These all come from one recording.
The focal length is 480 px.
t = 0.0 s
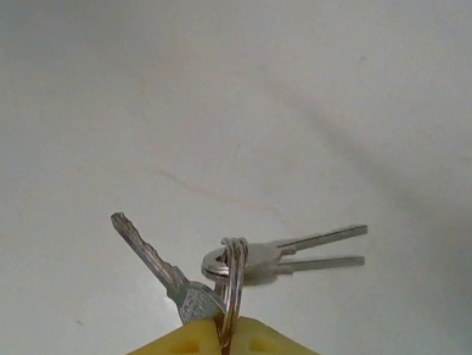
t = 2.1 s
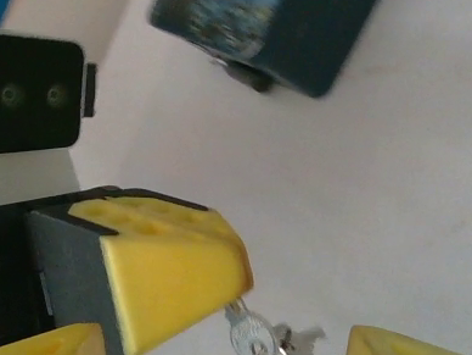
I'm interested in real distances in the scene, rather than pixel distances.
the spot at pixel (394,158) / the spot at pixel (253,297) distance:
13.3 centimeters
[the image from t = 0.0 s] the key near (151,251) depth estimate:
17.9 centimeters
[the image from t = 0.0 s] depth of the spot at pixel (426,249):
14.0 centimeters
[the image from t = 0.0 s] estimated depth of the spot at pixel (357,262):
14.8 centimeters
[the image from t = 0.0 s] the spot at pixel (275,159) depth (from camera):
16.4 centimeters
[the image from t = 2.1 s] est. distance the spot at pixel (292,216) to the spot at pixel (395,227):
7.7 centimeters
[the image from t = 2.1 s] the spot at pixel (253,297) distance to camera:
33.0 centimeters
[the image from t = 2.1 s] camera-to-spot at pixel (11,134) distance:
16.6 centimeters
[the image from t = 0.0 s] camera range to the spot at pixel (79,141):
20.4 centimeters
